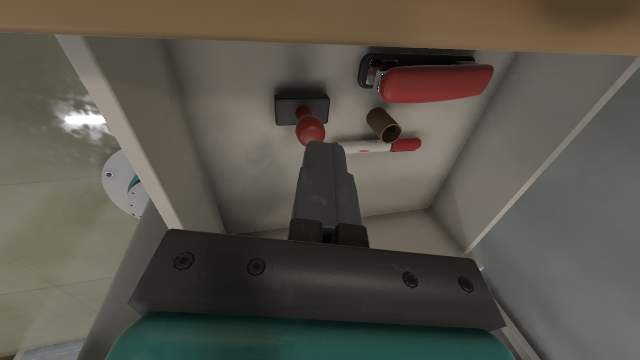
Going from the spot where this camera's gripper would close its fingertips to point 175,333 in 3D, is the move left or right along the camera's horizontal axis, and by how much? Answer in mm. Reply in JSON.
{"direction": "left", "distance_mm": 29}

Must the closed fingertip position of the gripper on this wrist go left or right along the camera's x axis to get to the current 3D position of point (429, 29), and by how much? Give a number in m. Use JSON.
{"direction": "right", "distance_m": 0.041}

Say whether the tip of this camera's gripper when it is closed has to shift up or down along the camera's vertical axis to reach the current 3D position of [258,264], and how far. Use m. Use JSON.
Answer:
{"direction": "down", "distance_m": 0.029}

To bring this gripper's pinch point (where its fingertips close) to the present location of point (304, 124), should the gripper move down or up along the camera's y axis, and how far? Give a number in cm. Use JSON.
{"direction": "up", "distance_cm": 4.5}

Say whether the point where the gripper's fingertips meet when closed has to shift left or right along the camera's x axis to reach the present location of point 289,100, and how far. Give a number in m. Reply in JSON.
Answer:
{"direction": "left", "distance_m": 0.032}

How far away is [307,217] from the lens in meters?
0.08

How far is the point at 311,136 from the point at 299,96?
64mm

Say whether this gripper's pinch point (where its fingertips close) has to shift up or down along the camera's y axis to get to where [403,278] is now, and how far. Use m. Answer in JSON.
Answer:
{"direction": "down", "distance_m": 0.035}

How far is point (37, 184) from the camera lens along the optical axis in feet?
3.11

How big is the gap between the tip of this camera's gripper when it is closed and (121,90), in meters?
0.13

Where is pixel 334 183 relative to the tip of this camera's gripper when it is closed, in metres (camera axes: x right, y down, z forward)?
(0.006, 0.008, -0.034)

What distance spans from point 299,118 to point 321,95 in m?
0.04

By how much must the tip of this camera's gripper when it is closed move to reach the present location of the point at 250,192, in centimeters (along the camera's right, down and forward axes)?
(-10.4, 2.5, 21.1)

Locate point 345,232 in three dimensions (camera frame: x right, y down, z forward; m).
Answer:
(0.009, 0.018, 0.079)

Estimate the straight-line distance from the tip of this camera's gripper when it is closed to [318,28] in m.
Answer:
0.07

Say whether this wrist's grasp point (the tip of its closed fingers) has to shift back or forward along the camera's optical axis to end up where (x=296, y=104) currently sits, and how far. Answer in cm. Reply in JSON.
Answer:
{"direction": "forward", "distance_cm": 11.7}

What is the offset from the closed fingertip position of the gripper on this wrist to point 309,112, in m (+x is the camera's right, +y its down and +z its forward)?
(-0.011, -0.065, 0.110)

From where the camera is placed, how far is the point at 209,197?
30.5cm

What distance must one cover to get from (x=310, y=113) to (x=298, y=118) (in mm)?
14

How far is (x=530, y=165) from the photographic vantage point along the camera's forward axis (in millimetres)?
285
